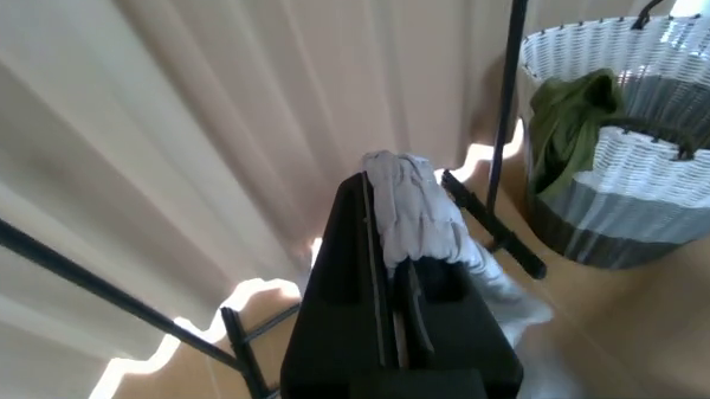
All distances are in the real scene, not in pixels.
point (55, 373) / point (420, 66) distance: 109.2 centimetres.
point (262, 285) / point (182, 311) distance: 21.7 centimetres.
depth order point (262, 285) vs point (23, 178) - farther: Point (262, 285).
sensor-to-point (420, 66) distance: 81.0 centimetres.
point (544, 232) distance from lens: 94.7 centimetres.
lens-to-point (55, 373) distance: 88.1 centimetres.
